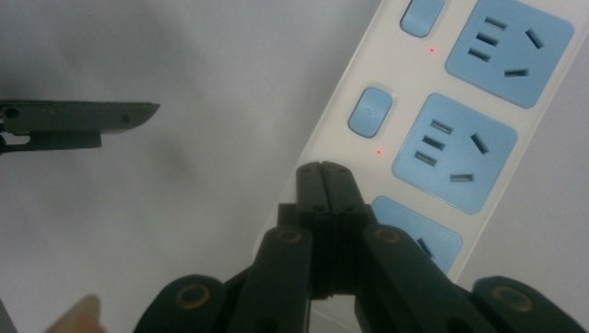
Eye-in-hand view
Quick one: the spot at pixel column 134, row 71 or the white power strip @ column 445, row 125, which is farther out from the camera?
the spot at pixel column 134, row 71
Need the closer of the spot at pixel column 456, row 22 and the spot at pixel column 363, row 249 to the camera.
the spot at pixel column 363, row 249
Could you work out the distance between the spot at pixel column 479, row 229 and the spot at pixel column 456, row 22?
8 centimetres
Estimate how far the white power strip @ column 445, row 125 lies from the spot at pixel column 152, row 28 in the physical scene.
14 centimetres
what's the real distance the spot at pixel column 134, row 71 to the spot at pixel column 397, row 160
13 centimetres
